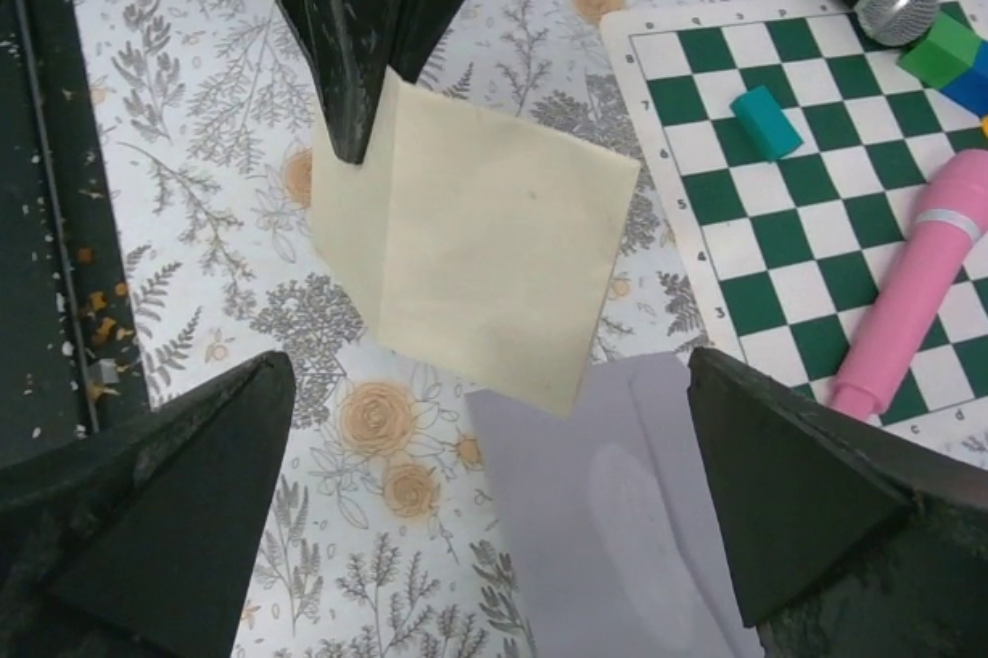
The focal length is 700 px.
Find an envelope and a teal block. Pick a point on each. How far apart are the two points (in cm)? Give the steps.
Envelope: at (464, 227), depth: about 18.9 cm
Teal block: at (758, 111), depth: about 46.8 cm
Gap in the image plane: about 21.2 cm
Depth gap = 46.8 - 18.9 = 27.9 cm
Distance = sqrt(gap in the image plane^2 + depth gap^2) = sqrt(21.2^2 + 27.9^2) = 35.0 cm
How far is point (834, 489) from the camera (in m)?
0.086
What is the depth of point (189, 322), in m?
0.374
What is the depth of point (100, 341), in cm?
37.0
